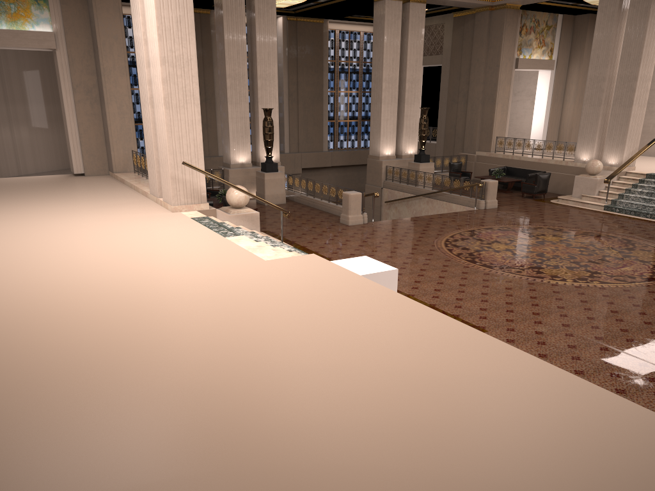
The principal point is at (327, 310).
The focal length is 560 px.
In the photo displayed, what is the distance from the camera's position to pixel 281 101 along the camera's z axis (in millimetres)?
25469

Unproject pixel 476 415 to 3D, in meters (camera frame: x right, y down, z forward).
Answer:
(1.06, 0.75, 4.00)

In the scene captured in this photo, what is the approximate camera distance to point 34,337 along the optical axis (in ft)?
17.2

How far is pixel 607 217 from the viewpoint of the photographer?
51.6ft

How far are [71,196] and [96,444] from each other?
10.6 meters

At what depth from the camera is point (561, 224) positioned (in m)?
14.8

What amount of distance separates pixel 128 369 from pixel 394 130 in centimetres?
1794

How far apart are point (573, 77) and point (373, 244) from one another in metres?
16.9

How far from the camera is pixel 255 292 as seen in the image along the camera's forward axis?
6.51m

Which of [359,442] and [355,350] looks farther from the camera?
[355,350]

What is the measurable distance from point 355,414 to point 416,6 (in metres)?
19.4

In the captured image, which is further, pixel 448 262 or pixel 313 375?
pixel 448 262

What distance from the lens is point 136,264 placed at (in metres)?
7.58

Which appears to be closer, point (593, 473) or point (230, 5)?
point (593, 473)

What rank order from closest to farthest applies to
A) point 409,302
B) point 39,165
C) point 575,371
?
point 409,302 < point 575,371 < point 39,165

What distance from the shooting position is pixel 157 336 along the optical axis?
5293 millimetres

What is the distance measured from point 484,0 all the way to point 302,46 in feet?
26.3

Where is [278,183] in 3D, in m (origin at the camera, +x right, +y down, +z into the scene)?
(-1.49, -3.86, 17.21)

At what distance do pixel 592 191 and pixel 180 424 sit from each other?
671 inches

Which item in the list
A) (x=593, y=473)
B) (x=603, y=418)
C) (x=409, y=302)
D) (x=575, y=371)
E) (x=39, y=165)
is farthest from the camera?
(x=39, y=165)

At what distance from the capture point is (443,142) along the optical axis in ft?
80.9

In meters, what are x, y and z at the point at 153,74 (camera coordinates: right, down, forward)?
(-3.26, -4.41, 10.53)

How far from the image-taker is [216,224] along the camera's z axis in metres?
10.0
